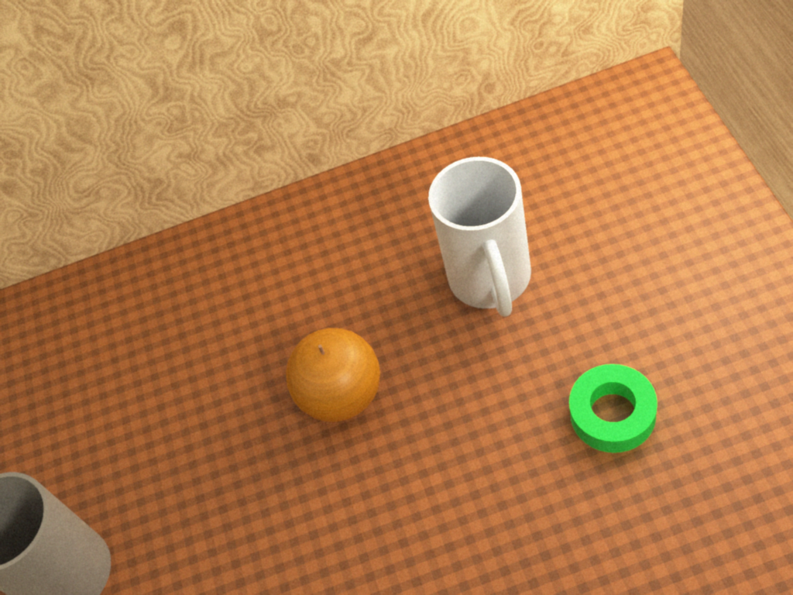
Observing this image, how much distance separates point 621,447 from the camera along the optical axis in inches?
28.95

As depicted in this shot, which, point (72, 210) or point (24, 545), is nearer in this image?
point (24, 545)

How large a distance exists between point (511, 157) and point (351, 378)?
269 millimetres

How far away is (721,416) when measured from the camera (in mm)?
744

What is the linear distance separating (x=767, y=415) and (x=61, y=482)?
1.720 feet

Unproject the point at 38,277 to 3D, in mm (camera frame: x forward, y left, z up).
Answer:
(925, 314, 17)

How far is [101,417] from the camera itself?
0.834m

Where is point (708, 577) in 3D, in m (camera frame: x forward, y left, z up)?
(0.685, -0.203, -0.182)

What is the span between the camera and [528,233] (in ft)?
2.816

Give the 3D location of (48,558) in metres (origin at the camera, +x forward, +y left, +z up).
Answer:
(0.687, 0.227, -0.170)

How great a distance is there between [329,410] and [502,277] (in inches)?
6.13

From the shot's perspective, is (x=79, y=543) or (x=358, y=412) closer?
(x=79, y=543)

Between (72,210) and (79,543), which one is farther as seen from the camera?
(72,210)

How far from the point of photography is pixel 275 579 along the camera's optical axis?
73.6 cm

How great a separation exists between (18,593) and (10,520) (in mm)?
60

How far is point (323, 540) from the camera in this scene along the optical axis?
0.746 metres

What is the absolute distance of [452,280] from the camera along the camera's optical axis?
2.681ft

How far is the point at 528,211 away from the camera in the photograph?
2.855 ft

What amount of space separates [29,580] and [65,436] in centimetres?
16.3

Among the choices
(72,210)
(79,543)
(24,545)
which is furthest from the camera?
(72,210)

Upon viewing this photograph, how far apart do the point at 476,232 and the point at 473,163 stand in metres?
0.063

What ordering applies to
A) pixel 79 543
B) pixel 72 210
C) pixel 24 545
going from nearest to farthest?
pixel 79 543
pixel 24 545
pixel 72 210

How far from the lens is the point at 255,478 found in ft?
2.564
